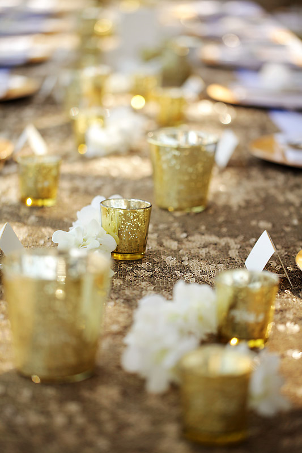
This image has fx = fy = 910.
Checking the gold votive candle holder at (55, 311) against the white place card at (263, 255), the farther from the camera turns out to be the white place card.
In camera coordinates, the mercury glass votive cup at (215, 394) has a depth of 61.0 cm.
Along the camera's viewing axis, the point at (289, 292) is 87.2 cm out.
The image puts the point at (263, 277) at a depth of 75.5 cm.
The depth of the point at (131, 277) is 88.2 cm.
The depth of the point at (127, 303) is 82.0 cm.
